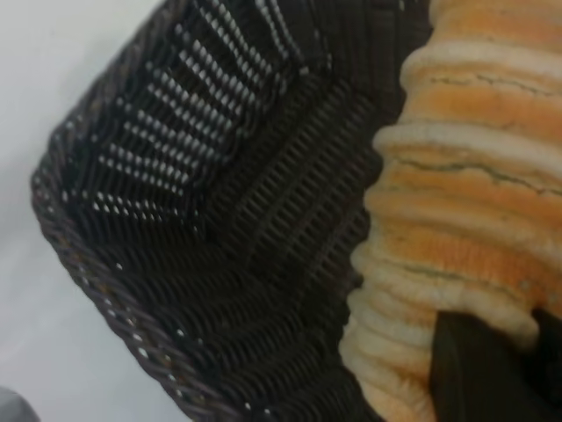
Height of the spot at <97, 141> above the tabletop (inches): 3.3
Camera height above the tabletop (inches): 11.2
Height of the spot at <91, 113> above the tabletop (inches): 3.8
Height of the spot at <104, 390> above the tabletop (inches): 0.0
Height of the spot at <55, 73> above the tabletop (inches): 0.0
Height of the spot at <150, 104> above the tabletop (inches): 2.8
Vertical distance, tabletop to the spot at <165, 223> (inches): 0.7
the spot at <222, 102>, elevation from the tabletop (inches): 1.2
